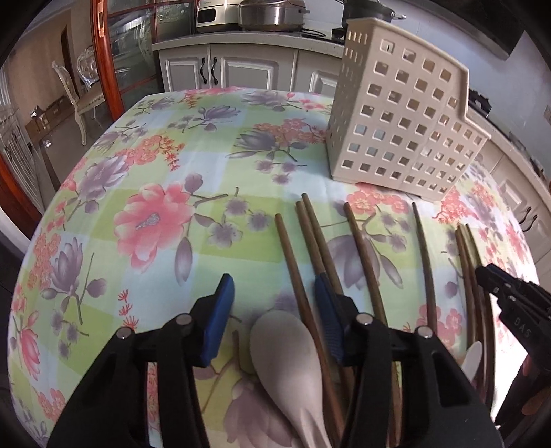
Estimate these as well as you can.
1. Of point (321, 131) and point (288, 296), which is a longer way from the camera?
point (321, 131)
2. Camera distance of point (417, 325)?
11.8 centimeters
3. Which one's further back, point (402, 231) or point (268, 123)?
point (268, 123)
